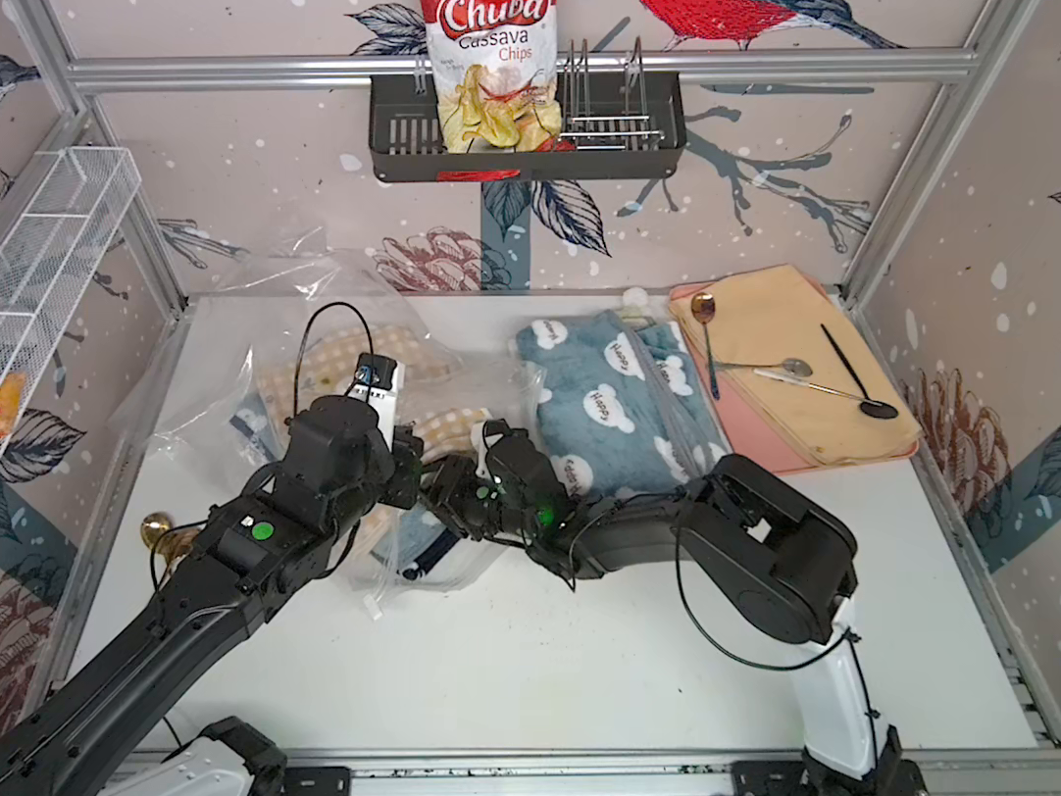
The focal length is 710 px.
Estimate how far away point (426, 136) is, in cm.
95.8
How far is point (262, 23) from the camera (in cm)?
92.4
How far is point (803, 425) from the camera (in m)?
1.05
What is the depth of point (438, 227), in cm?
120.1
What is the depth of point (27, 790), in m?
0.40
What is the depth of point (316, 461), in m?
0.55
